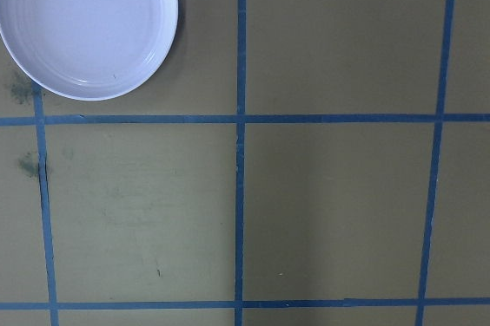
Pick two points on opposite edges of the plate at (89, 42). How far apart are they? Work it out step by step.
True size: about 18.2 cm
Edges: (4, 43), (170, 43)
Size in pixels = 170 - 4 = 166 px
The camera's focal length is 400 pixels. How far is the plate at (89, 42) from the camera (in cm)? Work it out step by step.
Depth = focal length * true size / size in pixels = 400 * 18.2 / 166 = 43.9 cm
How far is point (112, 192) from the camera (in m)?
0.500
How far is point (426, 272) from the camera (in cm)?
52.5
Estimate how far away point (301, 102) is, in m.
0.483
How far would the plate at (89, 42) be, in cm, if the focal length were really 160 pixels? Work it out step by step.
Depth = focal length * true size / size in pixels = 160 * 18.2 / 166 = 17.5 cm
